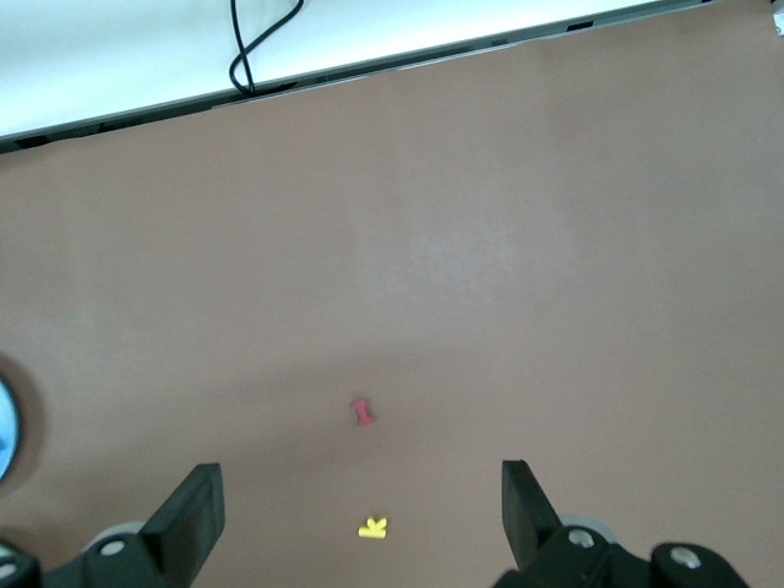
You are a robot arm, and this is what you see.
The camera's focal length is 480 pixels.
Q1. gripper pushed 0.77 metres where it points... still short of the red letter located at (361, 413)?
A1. no

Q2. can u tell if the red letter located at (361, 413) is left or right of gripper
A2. left

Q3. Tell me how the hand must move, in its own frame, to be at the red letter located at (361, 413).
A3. left: 0.026 metres, down: 0.135 metres, forward: 0.413 metres

